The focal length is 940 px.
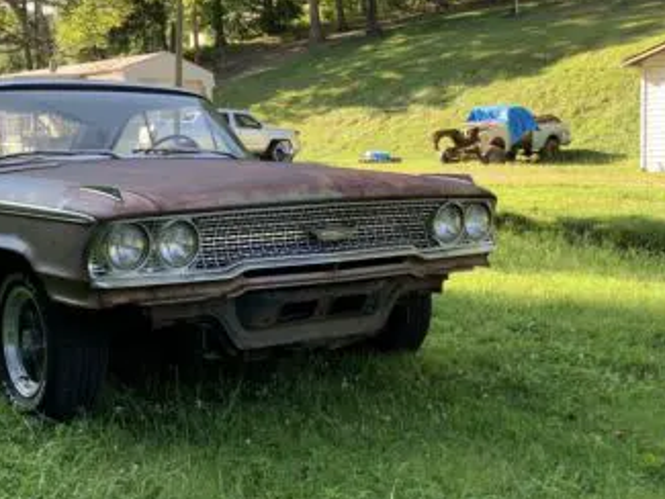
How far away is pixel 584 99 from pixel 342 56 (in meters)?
15.0

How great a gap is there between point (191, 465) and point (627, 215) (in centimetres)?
1029

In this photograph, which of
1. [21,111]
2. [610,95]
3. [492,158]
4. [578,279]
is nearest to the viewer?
[21,111]

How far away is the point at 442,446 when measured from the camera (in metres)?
3.90

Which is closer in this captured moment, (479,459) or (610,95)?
(479,459)

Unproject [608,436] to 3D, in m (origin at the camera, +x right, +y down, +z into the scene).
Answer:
(1.17, 0.80, 4.23)

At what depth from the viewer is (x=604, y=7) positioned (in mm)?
40391

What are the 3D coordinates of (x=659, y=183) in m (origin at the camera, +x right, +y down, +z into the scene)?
(6.36, -1.32, 19.45)

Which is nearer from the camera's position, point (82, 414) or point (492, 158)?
point (82, 414)

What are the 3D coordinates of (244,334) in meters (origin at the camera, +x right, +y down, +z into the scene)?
(-0.36, 0.35, 3.82)

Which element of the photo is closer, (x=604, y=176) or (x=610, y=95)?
(x=604, y=176)

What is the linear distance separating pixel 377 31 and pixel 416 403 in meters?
42.9

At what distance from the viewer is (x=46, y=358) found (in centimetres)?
393

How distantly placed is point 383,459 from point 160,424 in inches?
38.0

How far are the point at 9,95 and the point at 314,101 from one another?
33.2 metres

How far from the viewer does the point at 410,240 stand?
438 cm

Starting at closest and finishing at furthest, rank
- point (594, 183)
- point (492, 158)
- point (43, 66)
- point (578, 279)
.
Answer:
point (578, 279)
point (594, 183)
point (492, 158)
point (43, 66)

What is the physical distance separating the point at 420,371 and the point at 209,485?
1.93 m

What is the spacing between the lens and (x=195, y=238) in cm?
363

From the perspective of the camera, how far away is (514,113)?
2520 cm

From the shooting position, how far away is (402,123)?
32.7 metres

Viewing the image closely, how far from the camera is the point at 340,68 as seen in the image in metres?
40.8

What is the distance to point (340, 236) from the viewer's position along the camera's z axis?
4073 mm
